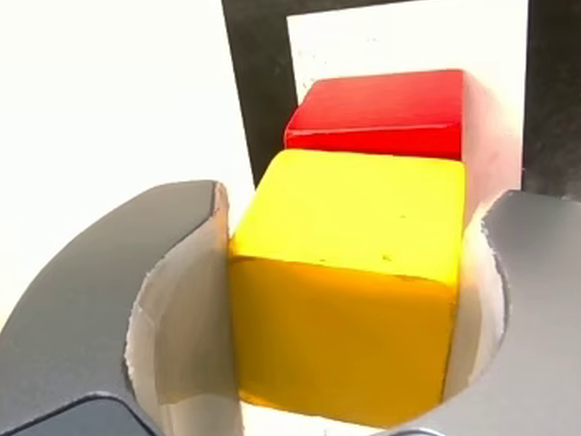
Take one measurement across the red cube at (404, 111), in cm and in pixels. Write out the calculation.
Real size ≈ 4.1 cm
Edge pixels: (300, 106), (463, 115)
Apparent size = √((463 − 300)² + (115 − 106)²) = 163 px
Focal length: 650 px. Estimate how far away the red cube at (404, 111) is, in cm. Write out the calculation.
Distance = focal length × real size / apparent size = 650 × 4.1 / 163 = 16.3 cm
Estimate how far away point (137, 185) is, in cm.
22.4
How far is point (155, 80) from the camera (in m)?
0.20
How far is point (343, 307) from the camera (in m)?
0.11
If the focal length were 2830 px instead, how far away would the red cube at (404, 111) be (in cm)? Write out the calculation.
Distance = focal length × real size / apparent size = 2830 × 4.1 / 163 = 71.2 cm
